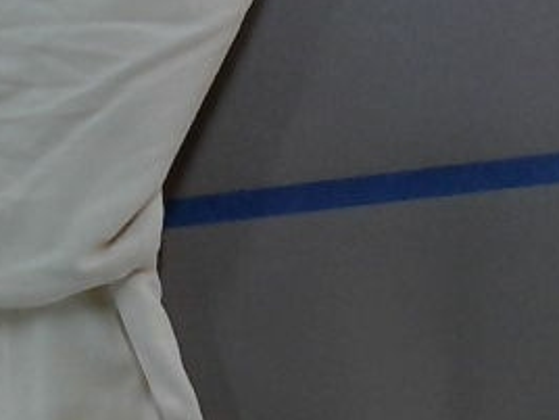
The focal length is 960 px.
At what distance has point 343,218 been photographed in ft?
1.06

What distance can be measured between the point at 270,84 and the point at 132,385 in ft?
0.37

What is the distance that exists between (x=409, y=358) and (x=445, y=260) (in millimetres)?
34

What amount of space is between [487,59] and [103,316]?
0.15 metres

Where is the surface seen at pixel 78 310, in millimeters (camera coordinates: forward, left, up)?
(323, 68, -34)

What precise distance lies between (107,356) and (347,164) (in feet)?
0.34

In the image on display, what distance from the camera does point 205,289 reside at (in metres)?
0.32

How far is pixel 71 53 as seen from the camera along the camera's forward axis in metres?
0.32

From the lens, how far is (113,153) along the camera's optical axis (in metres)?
0.31

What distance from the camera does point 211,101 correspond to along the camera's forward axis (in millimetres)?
333

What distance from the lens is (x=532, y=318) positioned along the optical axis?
31.4 cm

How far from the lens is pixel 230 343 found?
0.32 m

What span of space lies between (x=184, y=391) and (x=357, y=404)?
57mm

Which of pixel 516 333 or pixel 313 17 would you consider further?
pixel 313 17

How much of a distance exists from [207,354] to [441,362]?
0.254 ft

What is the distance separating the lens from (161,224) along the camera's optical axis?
32.9cm

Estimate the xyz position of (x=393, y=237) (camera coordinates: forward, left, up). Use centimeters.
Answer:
(32.1, -3.8, -0.9)

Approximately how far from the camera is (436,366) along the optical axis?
0.31 meters

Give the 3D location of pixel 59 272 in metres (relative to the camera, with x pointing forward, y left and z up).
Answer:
(0.309, 0.071, -0.020)
